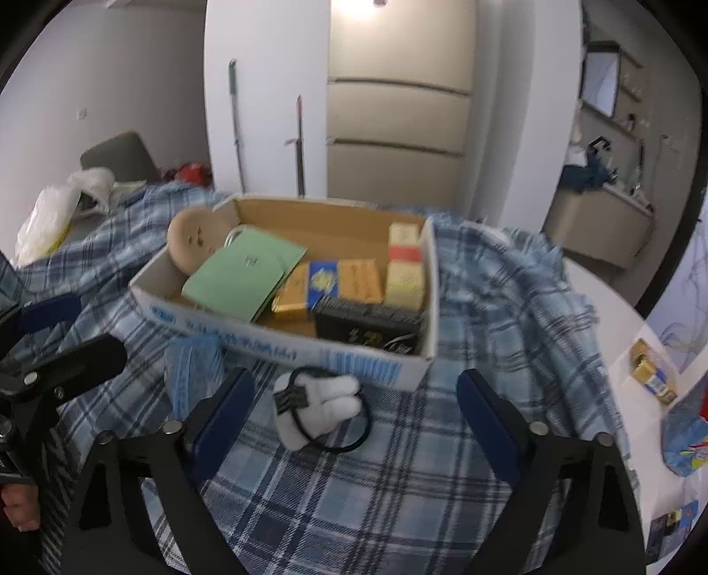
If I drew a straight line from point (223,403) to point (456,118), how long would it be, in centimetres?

The distance is about 104.8 cm.

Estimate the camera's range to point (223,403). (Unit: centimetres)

Point (223,403) sits about 7.8 cm away.

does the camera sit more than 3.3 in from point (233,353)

yes

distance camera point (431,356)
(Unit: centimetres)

Looks like 14.5 cm.

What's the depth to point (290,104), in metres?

Maybe 1.222 m.

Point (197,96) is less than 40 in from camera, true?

no

